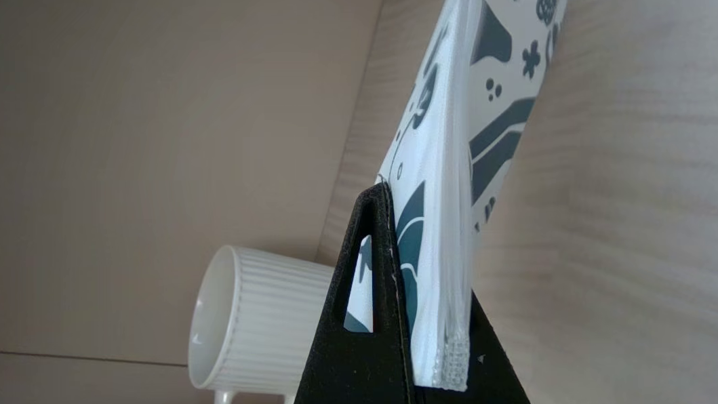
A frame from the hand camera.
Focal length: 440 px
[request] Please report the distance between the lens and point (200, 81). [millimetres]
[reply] 348
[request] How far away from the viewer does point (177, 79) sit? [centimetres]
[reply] 34.0
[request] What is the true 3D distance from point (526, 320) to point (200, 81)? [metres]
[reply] 0.289
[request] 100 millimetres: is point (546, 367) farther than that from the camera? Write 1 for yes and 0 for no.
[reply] 1
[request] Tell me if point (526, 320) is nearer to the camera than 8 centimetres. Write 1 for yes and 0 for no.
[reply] 0
